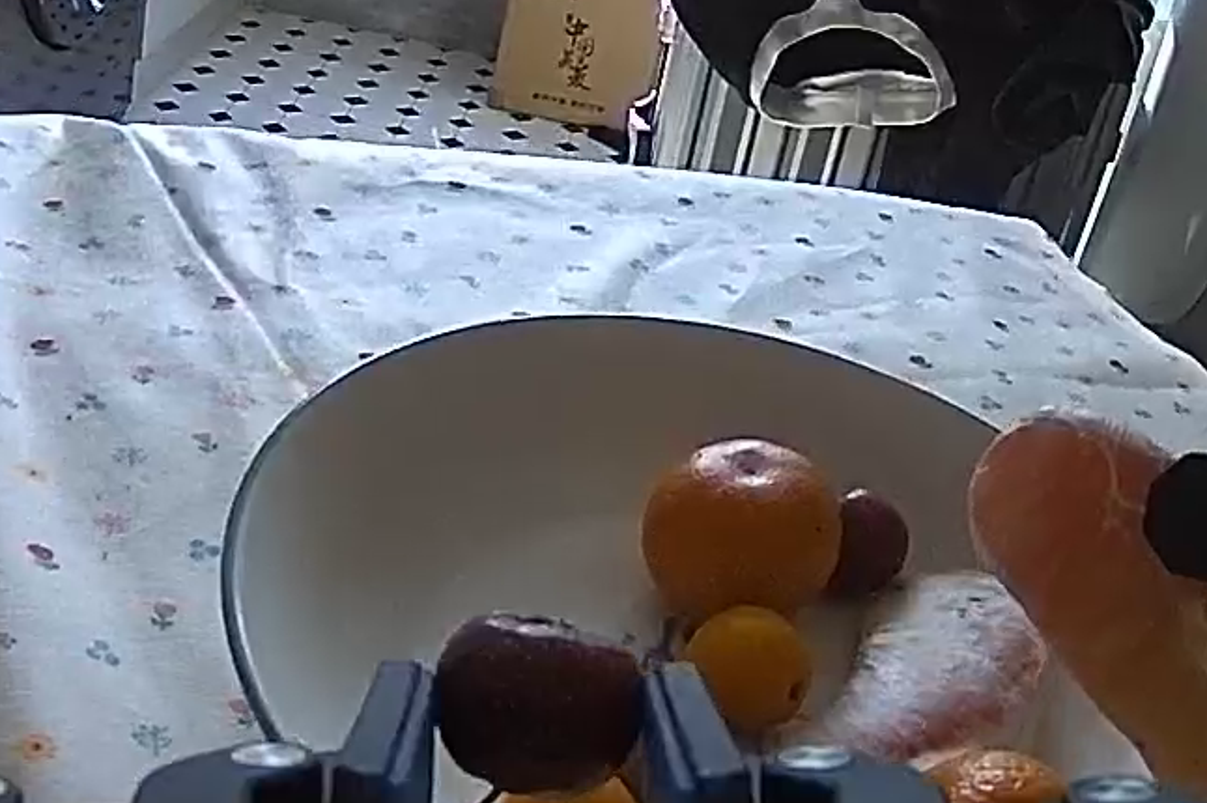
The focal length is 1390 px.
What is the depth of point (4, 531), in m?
0.278
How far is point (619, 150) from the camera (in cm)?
251.6
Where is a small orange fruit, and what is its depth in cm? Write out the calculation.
Location: (742, 523)
Edge pixels: (642, 538), (839, 518)
Size in pixels = √((839 − 642)² + (538 − 518)²) = 198 px
True size ≈ 4.3 cm
Depth = focal length × true size ÷ size in pixels = 1390 × 4.3 ÷ 198 = 30.2 cm
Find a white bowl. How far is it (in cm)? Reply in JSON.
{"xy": [471, 473], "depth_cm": 30.6}
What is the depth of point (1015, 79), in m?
1.160
